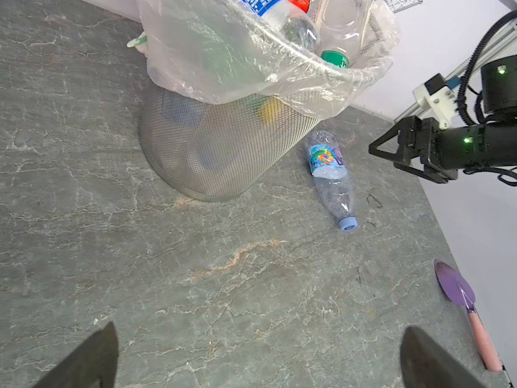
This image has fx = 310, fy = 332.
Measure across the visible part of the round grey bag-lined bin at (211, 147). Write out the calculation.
Actual span ≈ 21.1 cm
Edge pixels: (140, 139), (285, 152)
Apparent span = √((285 − 140)² + (152 − 139)²) = 146 px
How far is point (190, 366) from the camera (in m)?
0.351
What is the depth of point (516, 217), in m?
0.680
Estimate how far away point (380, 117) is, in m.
0.933
